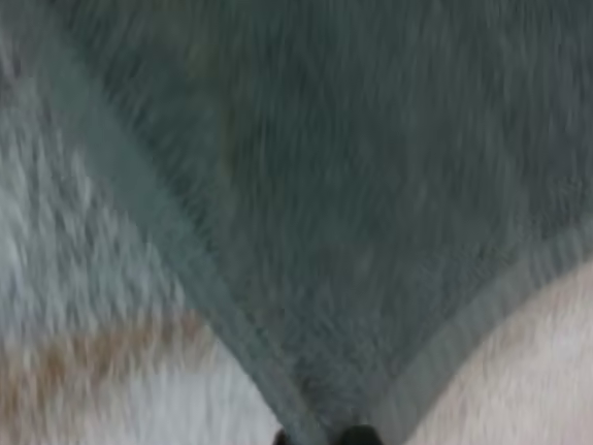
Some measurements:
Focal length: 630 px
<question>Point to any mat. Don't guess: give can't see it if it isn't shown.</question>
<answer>[57, 288]</answer>
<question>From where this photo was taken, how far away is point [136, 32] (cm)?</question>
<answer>10.7 cm.</answer>
